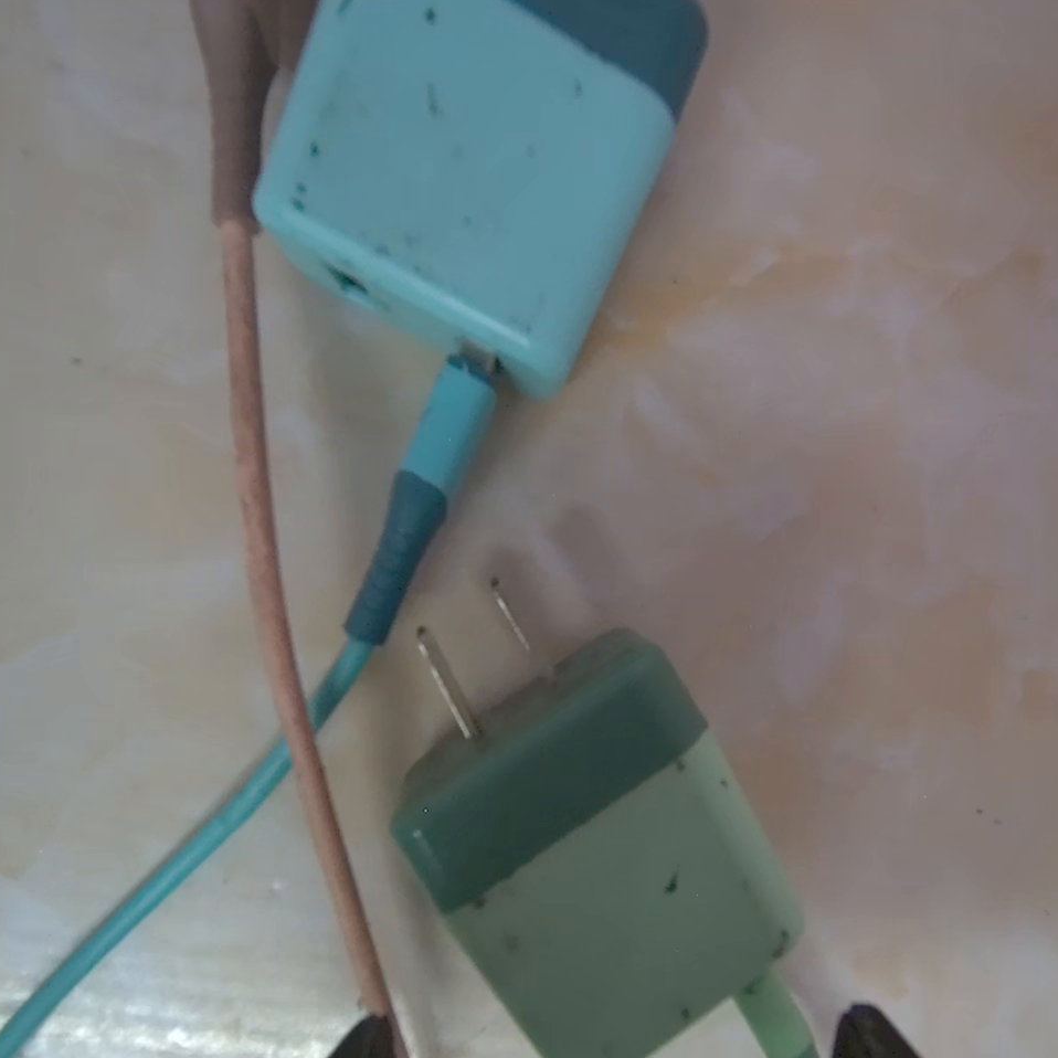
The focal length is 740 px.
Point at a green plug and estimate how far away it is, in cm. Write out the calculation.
Position in the image: (582, 842)
Opposite edges: (480, 970), (755, 815)
Size in the image = √((755 − 480)² + (970 − 815)²) = 316 px
Actual size ≈ 4.0 cm
Depth = focal length × actual size / size in the image = 740 × 4.0 / 316 = 9.4 cm
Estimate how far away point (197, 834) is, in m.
0.110
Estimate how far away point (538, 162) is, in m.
0.085
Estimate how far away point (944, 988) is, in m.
0.133
